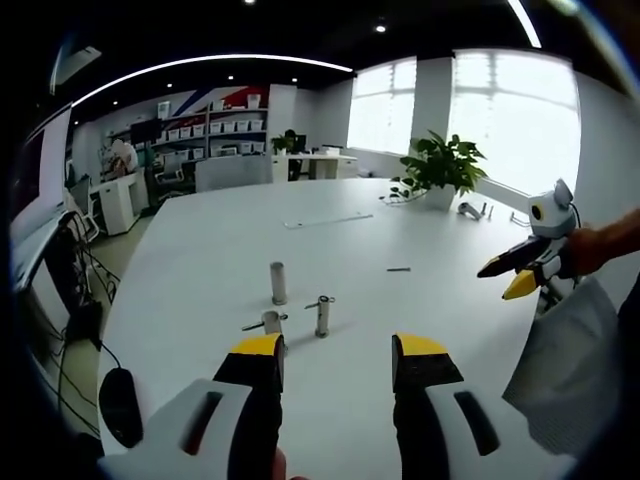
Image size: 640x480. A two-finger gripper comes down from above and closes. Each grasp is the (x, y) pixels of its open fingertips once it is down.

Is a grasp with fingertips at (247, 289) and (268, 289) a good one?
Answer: No

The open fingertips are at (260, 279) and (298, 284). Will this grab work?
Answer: Yes

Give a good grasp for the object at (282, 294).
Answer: [[264, 283], [292, 281]]

